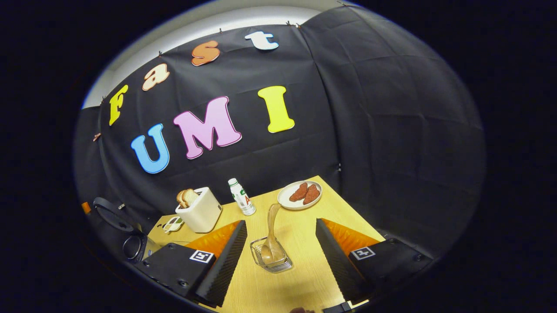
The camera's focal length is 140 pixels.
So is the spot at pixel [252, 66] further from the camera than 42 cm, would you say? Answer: Yes
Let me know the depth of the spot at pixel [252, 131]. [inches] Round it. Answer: The depth is 30 in.
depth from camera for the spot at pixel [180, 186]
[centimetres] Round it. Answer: That's 72 cm.
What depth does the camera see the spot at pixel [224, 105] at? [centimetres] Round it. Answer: The camera is 70 cm from the spot at pixel [224, 105].
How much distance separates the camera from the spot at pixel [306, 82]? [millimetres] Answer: 776 mm, roughly.
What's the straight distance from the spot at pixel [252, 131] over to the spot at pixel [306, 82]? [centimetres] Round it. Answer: Best guess: 50 cm.
